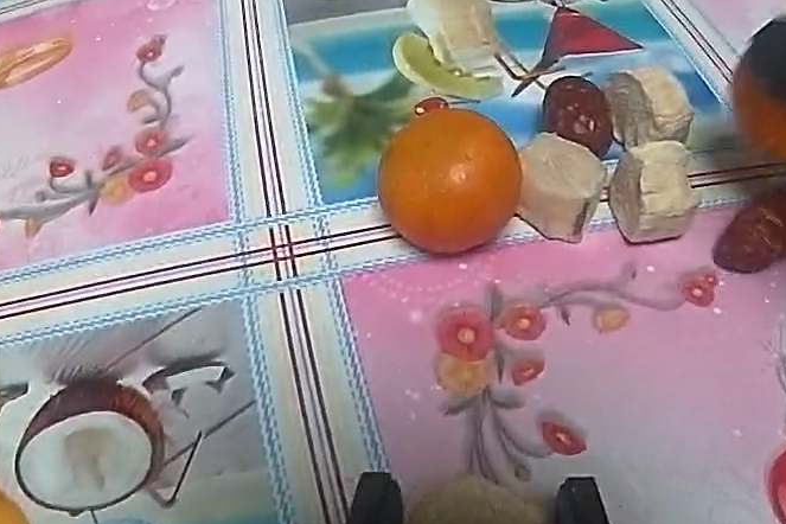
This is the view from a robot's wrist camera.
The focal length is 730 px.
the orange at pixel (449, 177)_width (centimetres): 3
